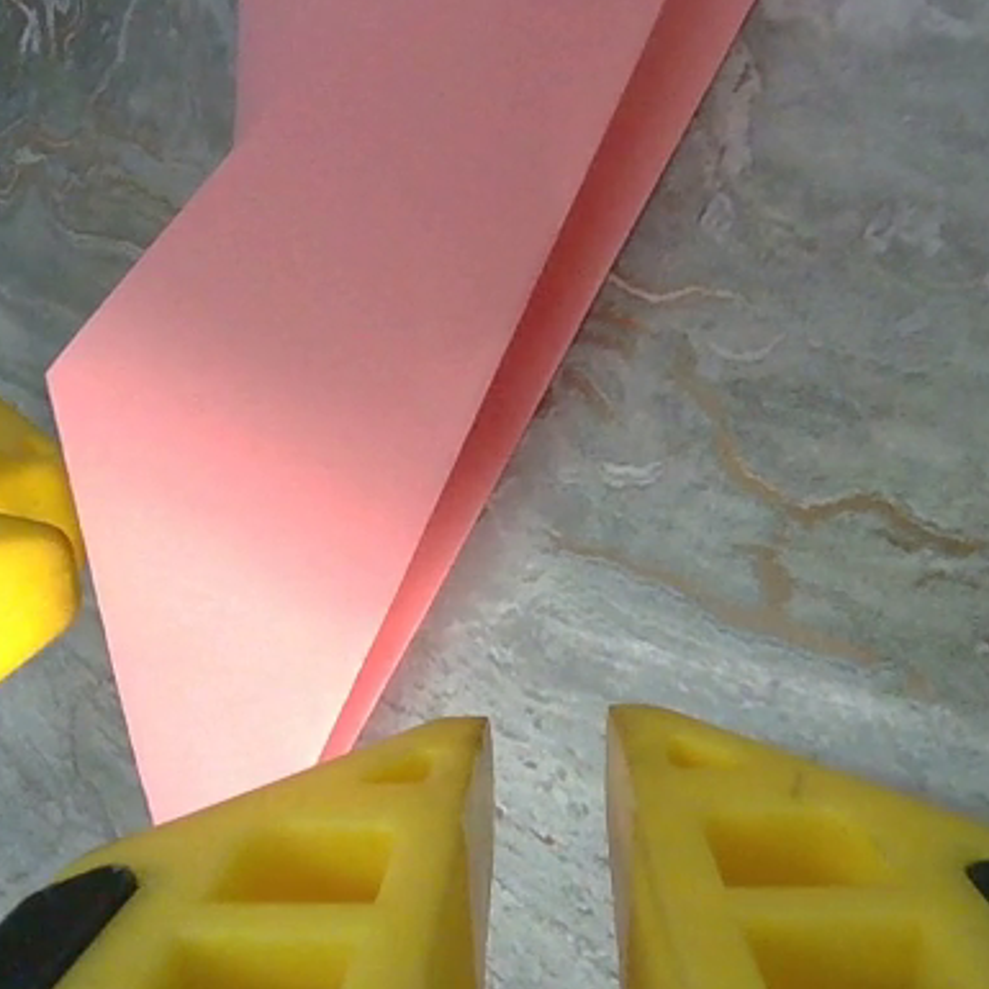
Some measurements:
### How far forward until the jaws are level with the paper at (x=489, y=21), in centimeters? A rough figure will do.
6cm.

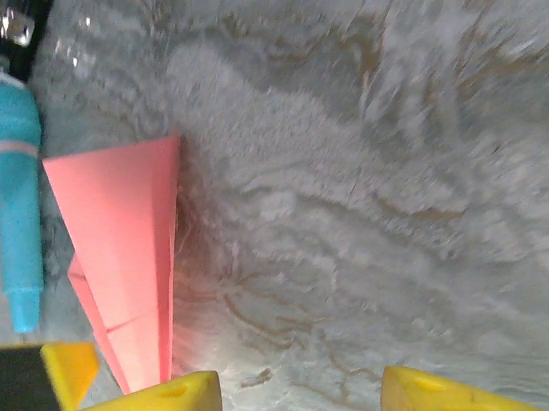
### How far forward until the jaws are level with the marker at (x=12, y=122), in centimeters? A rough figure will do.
31cm.

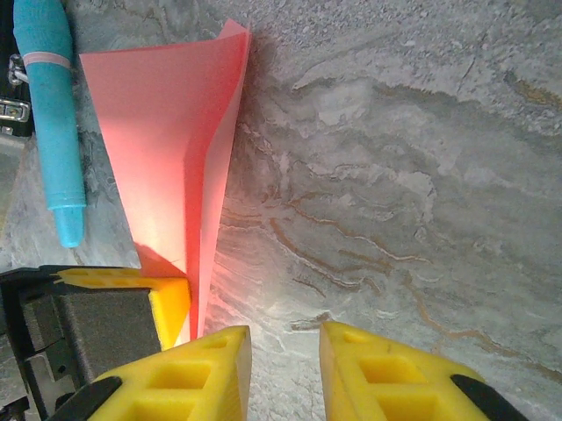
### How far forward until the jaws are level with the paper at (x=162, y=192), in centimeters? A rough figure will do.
9cm.

